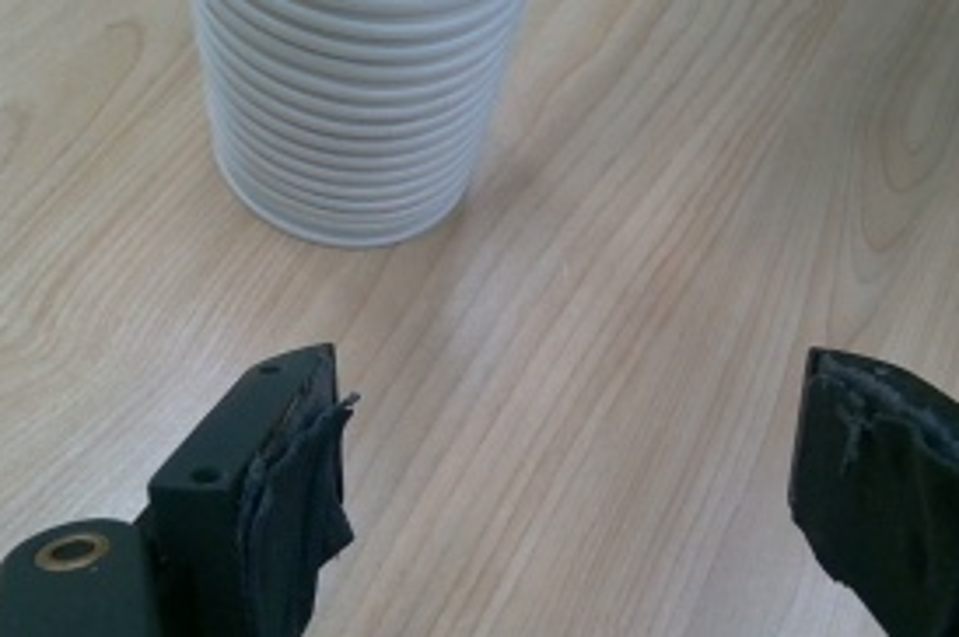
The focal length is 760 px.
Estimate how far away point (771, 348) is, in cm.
21.8
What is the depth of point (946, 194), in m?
0.26
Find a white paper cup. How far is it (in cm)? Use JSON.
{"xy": [351, 54], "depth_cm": 14.4}
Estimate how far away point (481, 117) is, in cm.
18.5
